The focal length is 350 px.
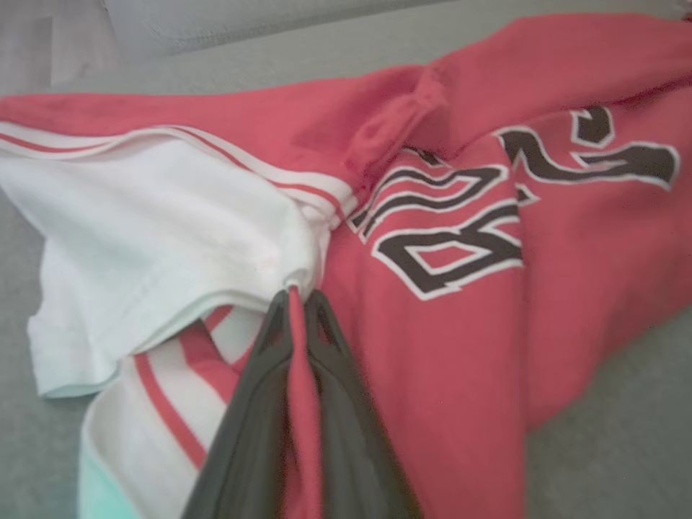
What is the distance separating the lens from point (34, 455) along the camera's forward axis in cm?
8.0

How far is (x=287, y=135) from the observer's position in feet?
0.50

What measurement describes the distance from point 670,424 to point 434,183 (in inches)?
4.19

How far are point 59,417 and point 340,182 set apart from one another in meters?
0.12

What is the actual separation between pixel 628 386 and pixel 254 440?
0.391 feet

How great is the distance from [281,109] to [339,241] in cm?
7.8

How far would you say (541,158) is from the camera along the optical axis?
164 millimetres

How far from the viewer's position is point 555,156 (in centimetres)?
16.7

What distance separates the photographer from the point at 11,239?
4.78 inches

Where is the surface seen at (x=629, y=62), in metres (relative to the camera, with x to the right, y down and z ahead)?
(0.152, -0.106, 0.206)

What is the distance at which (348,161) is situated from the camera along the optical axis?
14.9cm

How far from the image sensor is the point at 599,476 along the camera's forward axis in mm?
100

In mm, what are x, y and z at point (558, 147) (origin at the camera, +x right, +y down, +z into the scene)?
(94, -50, 170)

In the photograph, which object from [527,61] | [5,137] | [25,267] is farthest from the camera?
[527,61]

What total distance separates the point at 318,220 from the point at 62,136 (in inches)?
5.02

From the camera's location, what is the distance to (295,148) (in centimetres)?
14.8

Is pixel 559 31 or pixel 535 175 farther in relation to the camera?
pixel 559 31

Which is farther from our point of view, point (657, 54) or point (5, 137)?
point (657, 54)

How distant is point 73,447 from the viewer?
0.08 meters

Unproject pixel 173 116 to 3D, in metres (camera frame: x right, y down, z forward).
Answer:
(-0.080, -0.067, 0.156)

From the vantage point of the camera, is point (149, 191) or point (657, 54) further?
point (657, 54)

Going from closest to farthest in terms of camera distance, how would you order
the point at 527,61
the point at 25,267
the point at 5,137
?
the point at 25,267 < the point at 5,137 < the point at 527,61

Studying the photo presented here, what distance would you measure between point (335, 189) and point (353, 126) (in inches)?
1.68
